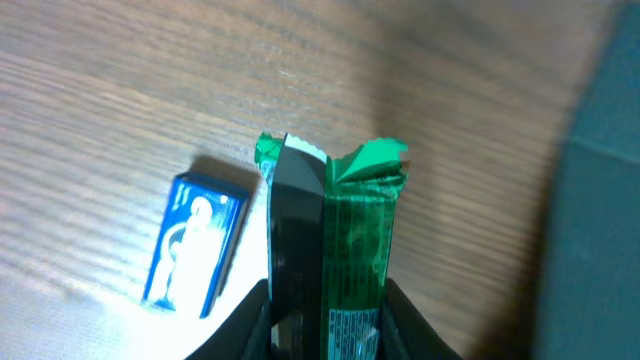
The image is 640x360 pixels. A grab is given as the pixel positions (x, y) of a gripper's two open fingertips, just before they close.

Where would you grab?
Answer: [[153, 223], [251, 257]]

